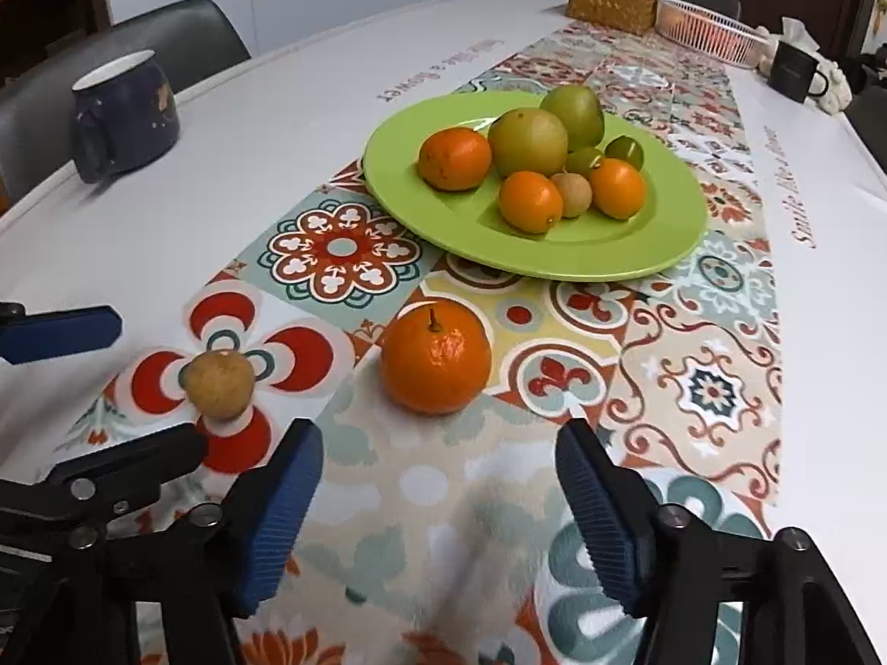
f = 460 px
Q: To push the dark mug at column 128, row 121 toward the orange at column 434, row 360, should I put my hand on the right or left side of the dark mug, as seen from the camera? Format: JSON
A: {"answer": "left"}
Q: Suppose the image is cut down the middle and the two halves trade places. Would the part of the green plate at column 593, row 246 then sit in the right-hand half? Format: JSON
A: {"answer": "no"}
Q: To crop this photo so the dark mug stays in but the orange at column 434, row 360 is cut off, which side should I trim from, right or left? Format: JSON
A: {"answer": "right"}
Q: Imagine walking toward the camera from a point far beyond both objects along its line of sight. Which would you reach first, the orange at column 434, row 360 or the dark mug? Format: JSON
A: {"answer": "the dark mug"}
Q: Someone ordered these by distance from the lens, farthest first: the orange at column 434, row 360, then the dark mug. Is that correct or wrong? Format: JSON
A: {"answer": "wrong"}
